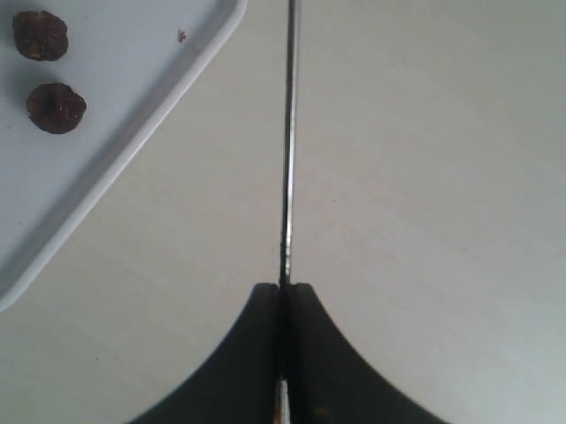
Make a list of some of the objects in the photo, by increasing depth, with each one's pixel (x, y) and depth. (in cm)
1. dried red date: [38, 35], 23.1 cm
2. dried red date: [54, 108], 23.6 cm
3. white tray: [132, 61], 25.6 cm

